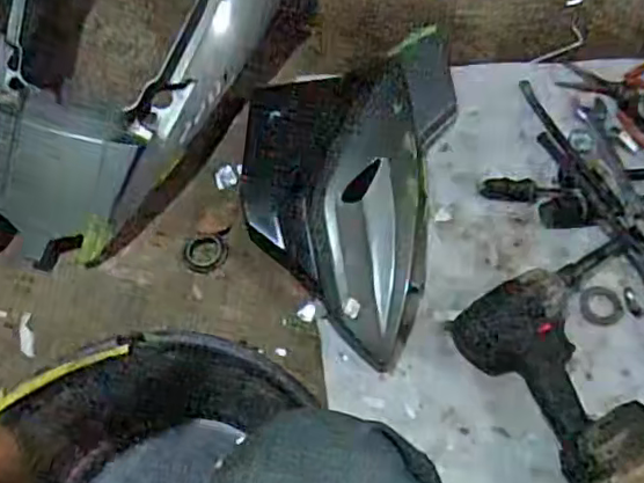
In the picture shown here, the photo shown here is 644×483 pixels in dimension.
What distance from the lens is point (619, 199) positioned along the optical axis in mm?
771

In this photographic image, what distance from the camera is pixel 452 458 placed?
661 mm

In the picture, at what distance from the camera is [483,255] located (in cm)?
77.8

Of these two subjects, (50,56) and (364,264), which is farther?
(50,56)

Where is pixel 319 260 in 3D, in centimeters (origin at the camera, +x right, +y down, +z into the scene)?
(-0.3, 2.0, 72.7)

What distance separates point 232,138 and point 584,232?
0.418 meters

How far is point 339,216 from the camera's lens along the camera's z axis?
724mm

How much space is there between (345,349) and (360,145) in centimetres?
22.5

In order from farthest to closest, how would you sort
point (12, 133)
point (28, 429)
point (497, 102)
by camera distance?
point (497, 102) > point (12, 133) > point (28, 429)

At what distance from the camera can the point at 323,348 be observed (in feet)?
2.337

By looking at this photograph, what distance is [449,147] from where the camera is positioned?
32.41 inches

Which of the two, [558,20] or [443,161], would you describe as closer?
[443,161]

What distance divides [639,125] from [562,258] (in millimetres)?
210

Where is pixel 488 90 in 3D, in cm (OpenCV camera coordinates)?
(20.9, -18.9, 85.5)

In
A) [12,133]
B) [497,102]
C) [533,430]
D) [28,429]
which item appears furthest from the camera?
[497,102]

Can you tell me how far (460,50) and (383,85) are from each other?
0.444 ft

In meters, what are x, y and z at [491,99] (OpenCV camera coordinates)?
(0.212, -0.178, 0.851)

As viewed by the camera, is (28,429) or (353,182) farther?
(353,182)

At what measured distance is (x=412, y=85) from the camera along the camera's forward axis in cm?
81.8

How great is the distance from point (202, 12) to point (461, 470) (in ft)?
1.827

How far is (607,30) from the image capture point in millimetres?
900

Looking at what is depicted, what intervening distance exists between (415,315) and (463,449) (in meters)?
0.149

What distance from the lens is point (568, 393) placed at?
665 mm
